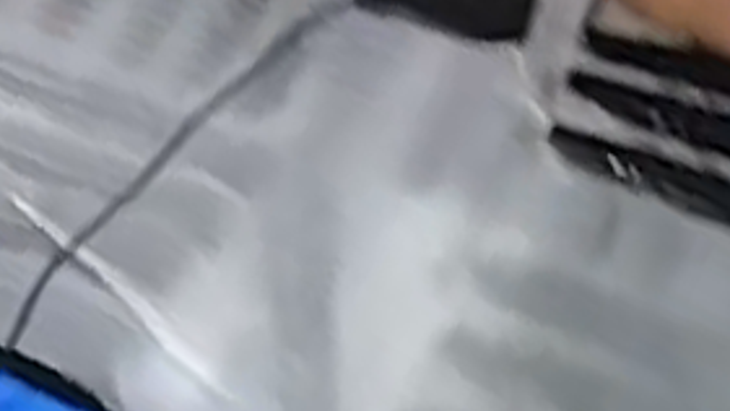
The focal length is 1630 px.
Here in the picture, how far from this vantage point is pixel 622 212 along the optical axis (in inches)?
28.33

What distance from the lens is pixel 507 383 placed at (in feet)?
2.248

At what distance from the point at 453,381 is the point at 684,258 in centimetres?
11.9

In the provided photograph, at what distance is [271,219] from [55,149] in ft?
0.327

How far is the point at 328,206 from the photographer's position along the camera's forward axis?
0.716 m

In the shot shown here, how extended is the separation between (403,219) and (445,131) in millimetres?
47

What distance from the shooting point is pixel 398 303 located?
0.704 m

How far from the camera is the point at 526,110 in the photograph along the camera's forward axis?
741 mm

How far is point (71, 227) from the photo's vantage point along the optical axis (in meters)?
0.697

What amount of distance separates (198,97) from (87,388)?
5.51 inches

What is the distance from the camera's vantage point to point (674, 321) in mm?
704

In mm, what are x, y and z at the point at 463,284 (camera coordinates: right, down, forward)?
(43, 35, 710)

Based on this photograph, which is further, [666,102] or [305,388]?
[666,102]

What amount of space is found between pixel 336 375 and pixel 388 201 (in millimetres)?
85

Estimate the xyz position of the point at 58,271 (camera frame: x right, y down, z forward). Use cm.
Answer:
(-12.8, 2.8, 68.8)

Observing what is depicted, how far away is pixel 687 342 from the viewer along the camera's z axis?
2.288 ft

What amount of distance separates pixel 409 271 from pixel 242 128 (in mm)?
96

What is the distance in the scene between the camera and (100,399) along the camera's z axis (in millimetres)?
676

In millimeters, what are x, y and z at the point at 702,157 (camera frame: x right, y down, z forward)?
(152, -22, 726)
